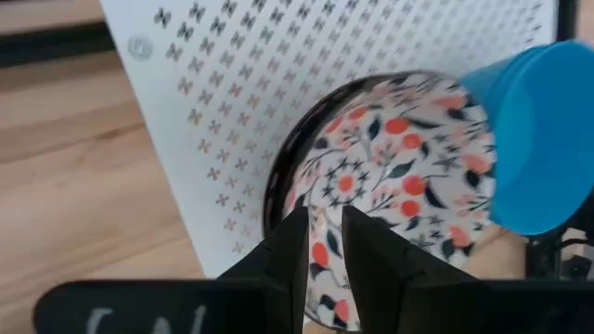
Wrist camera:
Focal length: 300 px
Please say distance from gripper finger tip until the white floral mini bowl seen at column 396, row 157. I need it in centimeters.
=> The straight-line distance between the gripper tips and the white floral mini bowl is 8.0cm.
